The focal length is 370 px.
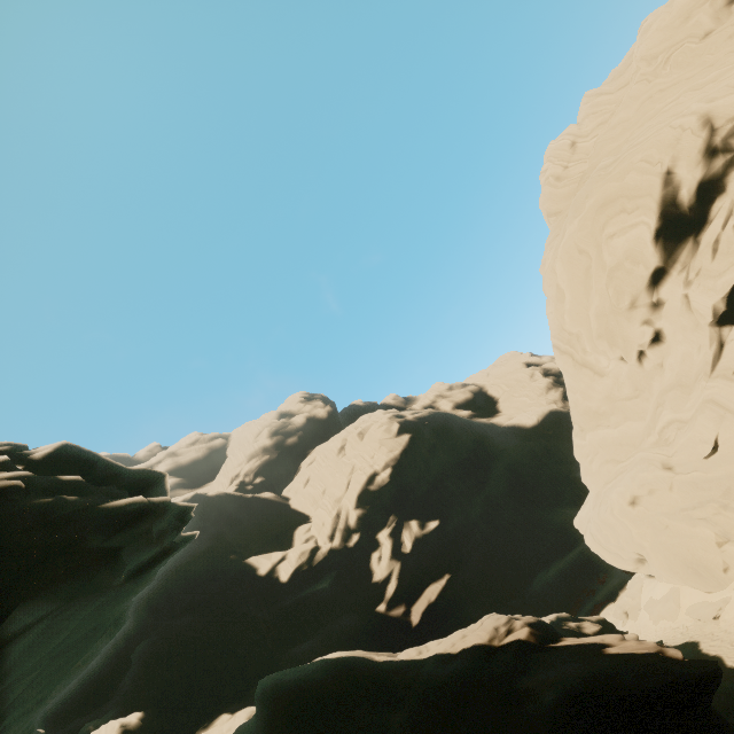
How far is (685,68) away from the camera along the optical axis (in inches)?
1123

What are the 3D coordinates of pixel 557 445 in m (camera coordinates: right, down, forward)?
(36.13, 14.86, 69.44)

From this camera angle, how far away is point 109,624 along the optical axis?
1245cm

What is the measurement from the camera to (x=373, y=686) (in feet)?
43.1

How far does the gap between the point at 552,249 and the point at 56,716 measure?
63121mm

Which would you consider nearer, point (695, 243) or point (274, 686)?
point (274, 686)

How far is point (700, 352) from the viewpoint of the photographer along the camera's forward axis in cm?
2141

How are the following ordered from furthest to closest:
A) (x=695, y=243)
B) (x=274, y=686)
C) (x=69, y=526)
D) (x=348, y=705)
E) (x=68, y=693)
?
(x=68, y=693) > (x=695, y=243) > (x=274, y=686) > (x=348, y=705) > (x=69, y=526)

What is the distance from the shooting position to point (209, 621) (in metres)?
41.2

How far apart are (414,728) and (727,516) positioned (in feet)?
62.4

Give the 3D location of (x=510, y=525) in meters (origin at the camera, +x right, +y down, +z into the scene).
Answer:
(20.11, 22.20, 51.28)

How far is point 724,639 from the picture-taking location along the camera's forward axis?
55.4 feet

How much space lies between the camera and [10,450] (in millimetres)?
11008

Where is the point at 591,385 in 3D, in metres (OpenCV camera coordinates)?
(17.58, 1.48, 28.78)

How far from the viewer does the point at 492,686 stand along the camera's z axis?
37.6 ft

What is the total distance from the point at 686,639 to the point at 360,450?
142 feet

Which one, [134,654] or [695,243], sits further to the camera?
[134,654]

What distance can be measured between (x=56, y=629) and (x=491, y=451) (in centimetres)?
6187

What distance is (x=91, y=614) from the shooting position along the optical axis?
8.91 m

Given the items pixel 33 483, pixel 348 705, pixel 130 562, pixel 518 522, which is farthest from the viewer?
pixel 518 522

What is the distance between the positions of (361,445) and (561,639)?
4669 centimetres

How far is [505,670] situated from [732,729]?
6.05 metres

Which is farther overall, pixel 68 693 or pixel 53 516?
pixel 68 693
